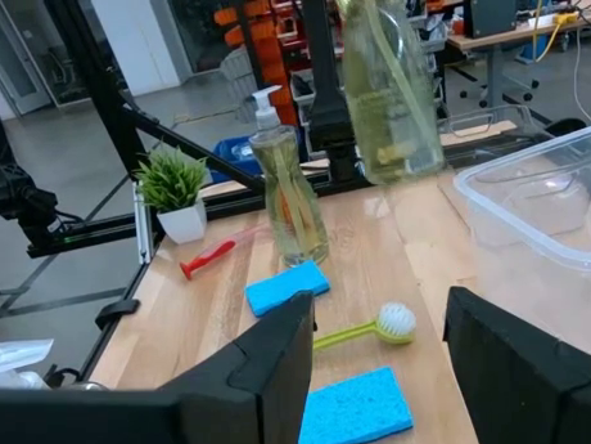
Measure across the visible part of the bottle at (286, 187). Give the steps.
Real size ≈ 23.6 cm
Edge pixels: (259, 91), (307, 258)
Size in the image = √((307 − 259)² + (258 − 91)²) = 174 px
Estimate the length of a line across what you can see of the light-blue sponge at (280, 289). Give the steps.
Real size ≈ 10.1 cm
Edge pixels: (250, 302), (321, 274)
Size in the image = √((321 − 250)² + (302 − 274)²) = 76 px
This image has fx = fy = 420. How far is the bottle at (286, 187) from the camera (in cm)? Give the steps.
Distance = focal length × real size ÷ size in the image = 420 × 23.6 ÷ 174 = 57.0 cm
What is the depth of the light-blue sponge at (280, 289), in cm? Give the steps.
Distance = focal length × real size ÷ size in the image = 420 × 10.1 ÷ 76 = 55.8 cm
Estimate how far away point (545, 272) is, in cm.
35.0
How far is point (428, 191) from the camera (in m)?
0.73
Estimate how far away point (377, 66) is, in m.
0.30
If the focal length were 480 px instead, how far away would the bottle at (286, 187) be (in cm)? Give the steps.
Distance = focal length × real size ÷ size in the image = 480 × 23.6 ÷ 174 = 65.1 cm
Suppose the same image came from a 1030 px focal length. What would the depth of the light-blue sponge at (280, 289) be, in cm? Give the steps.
Distance = focal length × real size ÷ size in the image = 1030 × 10.1 ÷ 76 = 136.9 cm
